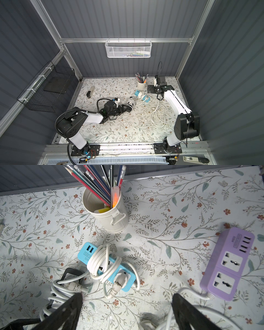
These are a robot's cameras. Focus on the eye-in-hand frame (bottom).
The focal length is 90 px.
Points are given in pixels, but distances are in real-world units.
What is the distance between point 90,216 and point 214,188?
40.7 cm

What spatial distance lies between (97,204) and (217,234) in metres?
0.34

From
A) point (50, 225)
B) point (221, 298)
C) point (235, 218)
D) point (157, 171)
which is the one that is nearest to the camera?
point (221, 298)

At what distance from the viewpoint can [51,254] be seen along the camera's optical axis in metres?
0.34

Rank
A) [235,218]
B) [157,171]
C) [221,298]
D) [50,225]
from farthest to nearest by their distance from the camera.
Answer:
[50,225]
[157,171]
[235,218]
[221,298]

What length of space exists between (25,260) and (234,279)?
641 millimetres

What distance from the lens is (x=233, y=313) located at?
0.21 meters

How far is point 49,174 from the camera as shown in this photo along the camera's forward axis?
384 millimetres

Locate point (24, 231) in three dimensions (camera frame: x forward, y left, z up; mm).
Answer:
(383, 428, 57)

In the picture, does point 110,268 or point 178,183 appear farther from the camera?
point 178,183

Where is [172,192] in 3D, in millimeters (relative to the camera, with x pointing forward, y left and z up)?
(298, -145, 161)

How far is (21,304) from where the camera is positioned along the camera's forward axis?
31.7 cm

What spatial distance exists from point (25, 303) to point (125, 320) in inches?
13.71

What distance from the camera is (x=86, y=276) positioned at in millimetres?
295

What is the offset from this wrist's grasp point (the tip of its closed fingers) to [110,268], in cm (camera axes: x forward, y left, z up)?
(12.1, 4.1, 0.2)

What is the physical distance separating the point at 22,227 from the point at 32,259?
6.22 inches

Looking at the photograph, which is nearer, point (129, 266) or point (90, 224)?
point (129, 266)

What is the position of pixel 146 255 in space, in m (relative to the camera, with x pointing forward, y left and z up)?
(0.274, -0.055, -0.027)

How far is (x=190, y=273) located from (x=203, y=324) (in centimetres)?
21.5

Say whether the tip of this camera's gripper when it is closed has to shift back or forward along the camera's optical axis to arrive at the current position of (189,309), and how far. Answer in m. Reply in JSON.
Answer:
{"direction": "back", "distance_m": 0.019}

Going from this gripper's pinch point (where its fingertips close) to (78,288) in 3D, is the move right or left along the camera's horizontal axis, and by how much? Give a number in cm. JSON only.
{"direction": "left", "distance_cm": 12.4}

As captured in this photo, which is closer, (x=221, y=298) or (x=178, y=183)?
(x=221, y=298)

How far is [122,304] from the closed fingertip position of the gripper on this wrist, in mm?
195

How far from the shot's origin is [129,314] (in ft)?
0.82

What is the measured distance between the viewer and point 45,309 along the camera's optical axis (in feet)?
0.73

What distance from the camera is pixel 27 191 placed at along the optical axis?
0.43 m

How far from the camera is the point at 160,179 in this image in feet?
1.04
